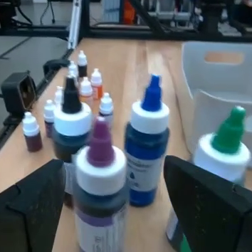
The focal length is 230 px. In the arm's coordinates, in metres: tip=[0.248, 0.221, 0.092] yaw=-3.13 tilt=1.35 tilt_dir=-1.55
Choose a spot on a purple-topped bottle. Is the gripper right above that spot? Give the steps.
Purple-topped bottle: pixel (98, 184)
Spot straight below the gripper: (115, 214)
Error right in the image ≈ -0.008 m
Error up in the image ≈ 0.003 m
Image right, in the arm's axes = (cos(yaw), sin(yaw)) = (cos(-3.13), sin(-3.13)) = (-1.000, -0.012)
Image up, in the arm's axes = (-sin(yaw), cos(yaw)) = (0.012, -1.000)
Move = error right · image right + error up · image up = -0.008 · (-1.000, -0.012) + 0.003 · (0.012, -1.000) = (0.008, -0.003) m
New position = tip + move = (0.248, 0.221) + (0.008, -0.003) = (0.256, 0.218) m
Distance to move = √(0.008² + (-0.003)²) = 0.009 m
Lined up (within 0.02 m)? 0.009 < 0.02, so yes
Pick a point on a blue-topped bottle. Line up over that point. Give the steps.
Blue-topped bottle: pixel (147, 141)
Spot straight below the gripper: (115, 214)
Error right in the image ≈ 0.028 m
Error up in the image ≈ 0.054 m
Image right, in the arm's axes = (cos(yaw), sin(yaw)) = (cos(-3.13), sin(-3.13)) = (-1.000, -0.012)
Image up, in the arm's axes = (-sin(yaw), cos(yaw)) = (0.012, -1.000)
Move = error right · image right + error up · image up = 0.028 · (-1.000, -0.012) + 0.054 · (0.012, -1.000) = (-0.027, -0.054) m
New position = tip + move = (0.248, 0.221) + (-0.027, -0.054) = (0.221, 0.167) m
Distance to move = √((-0.027)² + (-0.054)²) = 0.060 m
Lined up already (within 0.02 m)? 0.060 ≥ 0.02, so no
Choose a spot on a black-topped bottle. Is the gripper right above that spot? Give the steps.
Black-topped bottle: pixel (71, 124)
Spot straight below the gripper: (115, 214)
Error right in the image ≈ -0.026 m
Error up in the image ≈ 0.054 m
Image right, in the arm's axes = (cos(yaw), sin(yaw)) = (cos(-3.13), sin(-3.13)) = (-1.000, -0.012)
Image up, in the arm's axes = (-sin(yaw), cos(yaw)) = (0.012, -1.000)
Move = error right · image right + error up · image up = -0.026 · (-1.000, -0.012) + 0.054 · (0.012, -1.000) = (0.027, -0.054) m
New position = tip + move = (0.248, 0.221) + (0.027, -0.054) = (0.275, 0.167) m
Distance to move = √(0.027² + (-0.054)²) = 0.060 m
Lined up (within 0.02 m)? 0.060 ≥ 0.02, so no
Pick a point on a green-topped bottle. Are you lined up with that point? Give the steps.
Green-topped bottle: pixel (224, 154)
Spot straight below the gripper: (115, 214)
Error right in the image ≈ 0.061 m
Error up in the image ≈ 0.015 m
Image right, in the arm's axes = (cos(yaw), sin(yaw)) = (cos(-3.13), sin(-3.13)) = (-1.000, -0.012)
Image up, in the arm's axes = (-sin(yaw), cos(yaw)) = (0.012, -1.000)
Move = error right · image right + error up · image up = 0.061 · (-1.000, -0.012) + 0.015 · (0.012, -1.000) = (-0.061, -0.016) m
New position = tip + move = (0.248, 0.221) + (-0.061, -0.016) = (0.187, 0.205) m
Distance to move = √((-0.061)² + (-0.016)²) = 0.063 m
Lined up (within 0.02 m)? 0.063 ≥ 0.02, so no
